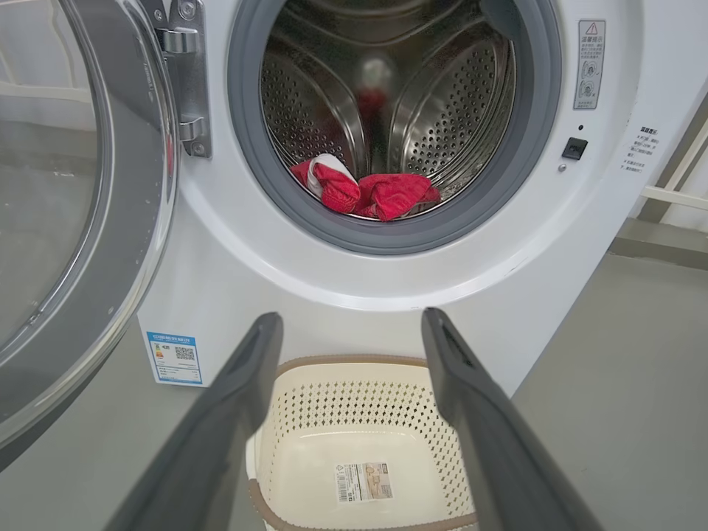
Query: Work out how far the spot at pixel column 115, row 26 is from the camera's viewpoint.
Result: 8.7 in
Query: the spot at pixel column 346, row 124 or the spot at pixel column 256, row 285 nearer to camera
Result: the spot at pixel column 256, row 285
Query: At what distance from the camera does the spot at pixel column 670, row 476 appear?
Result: 22.2 in
